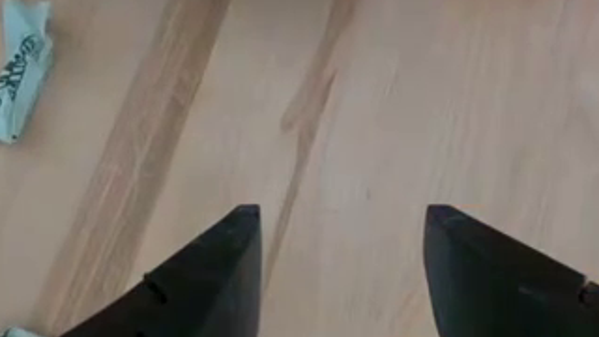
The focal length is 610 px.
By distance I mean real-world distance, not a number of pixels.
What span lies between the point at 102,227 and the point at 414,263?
113 millimetres

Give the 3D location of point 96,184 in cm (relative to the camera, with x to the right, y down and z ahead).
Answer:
(-7.3, 0.6, 21.5)

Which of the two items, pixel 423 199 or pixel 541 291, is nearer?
pixel 541 291

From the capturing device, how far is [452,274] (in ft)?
0.305

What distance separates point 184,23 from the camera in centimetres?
22.6

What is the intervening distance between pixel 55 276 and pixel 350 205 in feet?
0.353

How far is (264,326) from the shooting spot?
0.710 feet

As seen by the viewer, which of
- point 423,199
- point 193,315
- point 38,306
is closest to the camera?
point 193,315

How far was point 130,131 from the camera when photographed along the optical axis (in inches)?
8.62

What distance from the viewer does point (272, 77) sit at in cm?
22.8

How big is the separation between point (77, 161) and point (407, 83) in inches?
4.99

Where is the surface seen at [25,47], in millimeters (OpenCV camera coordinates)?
(-98, -43, 211)

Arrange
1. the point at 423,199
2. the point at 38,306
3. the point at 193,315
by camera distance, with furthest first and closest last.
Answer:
1. the point at 423,199
2. the point at 38,306
3. the point at 193,315

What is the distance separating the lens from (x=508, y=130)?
237mm

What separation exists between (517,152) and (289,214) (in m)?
0.092

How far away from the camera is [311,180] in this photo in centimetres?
22.5

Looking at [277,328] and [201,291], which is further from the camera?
[277,328]

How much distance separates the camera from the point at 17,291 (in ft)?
0.682

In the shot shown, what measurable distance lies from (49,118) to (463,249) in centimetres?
17.4

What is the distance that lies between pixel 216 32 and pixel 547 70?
0.133 m

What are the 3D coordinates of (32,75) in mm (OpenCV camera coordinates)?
(-95, -33, 211)

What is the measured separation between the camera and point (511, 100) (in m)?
0.239

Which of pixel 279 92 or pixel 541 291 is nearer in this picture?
pixel 541 291
